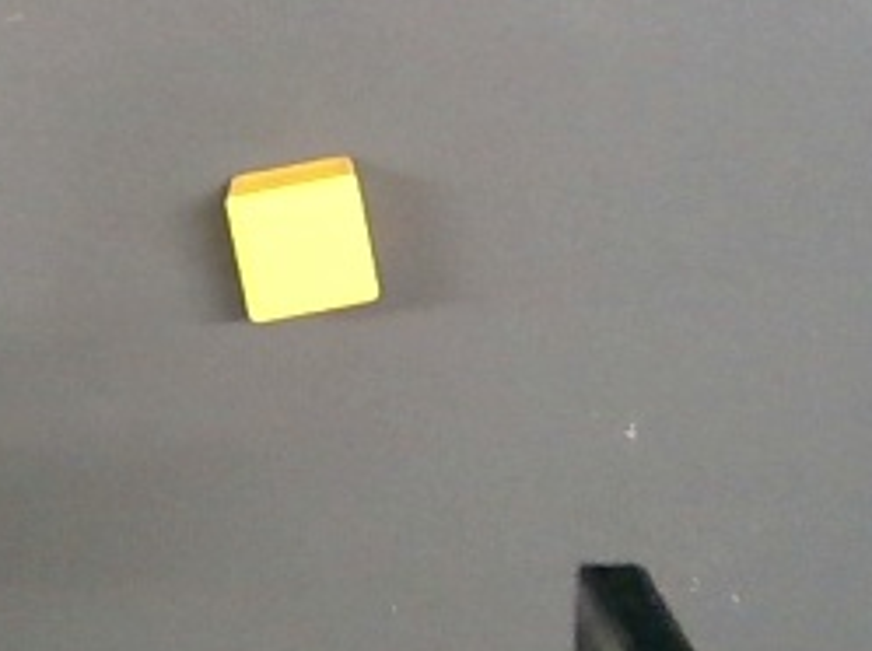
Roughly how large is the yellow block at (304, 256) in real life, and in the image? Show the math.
True span ≈ 5.7 cm
Opposite edges: (287, 168), (316, 312)
Span in the image = √((316 − 287)² + (312 − 168)²) = 147 px
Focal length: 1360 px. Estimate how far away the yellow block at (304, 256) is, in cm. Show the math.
Distance from the camera = focal length × true span / span in the image = 1360 × 5.7 / 147 = 52.7 cm
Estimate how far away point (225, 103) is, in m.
0.56
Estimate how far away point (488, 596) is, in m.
0.58
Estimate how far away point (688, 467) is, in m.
0.57
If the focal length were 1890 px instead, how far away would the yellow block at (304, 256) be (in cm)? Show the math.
Distance from the camera = focal length × true span / span in the image = 1890 × 5.7 / 147 = 73.3 cm
